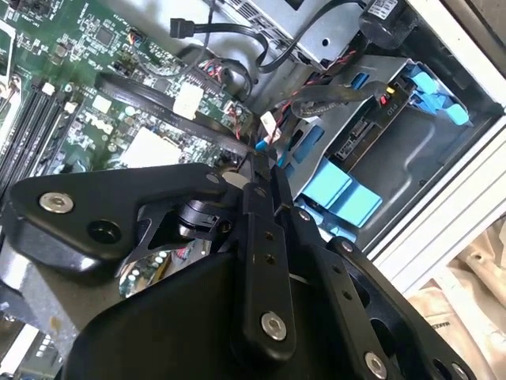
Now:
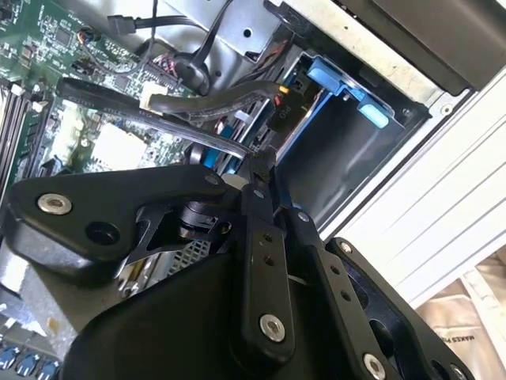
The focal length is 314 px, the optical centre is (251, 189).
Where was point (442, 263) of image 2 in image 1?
[431, 256]
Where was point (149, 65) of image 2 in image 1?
[194, 69]
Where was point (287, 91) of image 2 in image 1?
[393, 92]
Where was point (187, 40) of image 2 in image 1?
[228, 48]
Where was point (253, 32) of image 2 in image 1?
[330, 42]
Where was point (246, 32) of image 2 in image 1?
[324, 41]
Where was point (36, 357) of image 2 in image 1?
out of view
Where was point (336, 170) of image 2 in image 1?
[393, 166]
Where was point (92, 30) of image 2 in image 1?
[139, 32]
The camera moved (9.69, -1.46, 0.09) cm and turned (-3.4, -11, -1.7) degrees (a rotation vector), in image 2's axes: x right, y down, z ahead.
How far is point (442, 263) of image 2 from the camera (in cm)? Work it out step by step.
Same point in image 1: (431, 256)
Lens distortion: small
Corrected for the turn = (431, 256) rotated by (3.4, 11, 1.7) degrees = (517, 252)
Parallax in x = 517 − 442 = 75 px
Pixels from centre = 517 − 251 = 266 px
Depth = (focal length × move right − pixels from centre × move ahead) ÷ parallax = (314 × 9.69 − 266 × 0.09) ÷ 75 = (3042.66 − 23.94) ÷ 75 = 3018.72 ÷ 75 = 40.2 cm
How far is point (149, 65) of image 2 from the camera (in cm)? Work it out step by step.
Same point in image 1: (194, 69)
Lens distortion: small
Corrected for the turn = (194, 69) rotated by (3.4, 11, 1.7) degrees = (258, 48)
Parallax in x = 258 − 149 = 109 px
Pixels from centre = 258 − 251 = 7 px
Depth = (focal length × move right − pixels from centre × move ahead) ÷ parallax = (314 × 9.69 − 7 × 0.09) ÷ 109 = (3042.66 − 0.63) ÷ 109 = 3042.03 ÷ 109 = 27.9 cm
